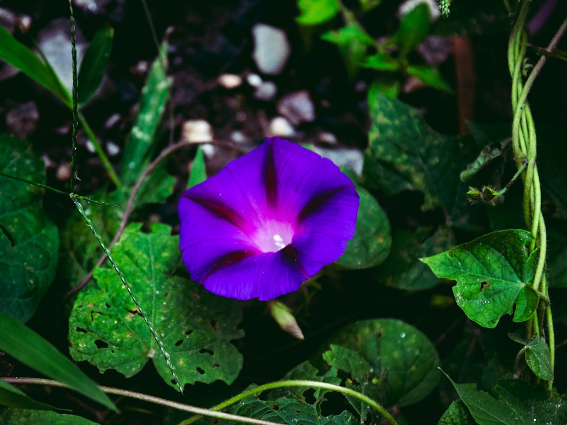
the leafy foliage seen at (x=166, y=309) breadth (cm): 5.8
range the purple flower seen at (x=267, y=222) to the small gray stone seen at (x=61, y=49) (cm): 14.0
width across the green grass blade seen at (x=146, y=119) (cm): 1.0
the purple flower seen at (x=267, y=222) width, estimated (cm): 6.2
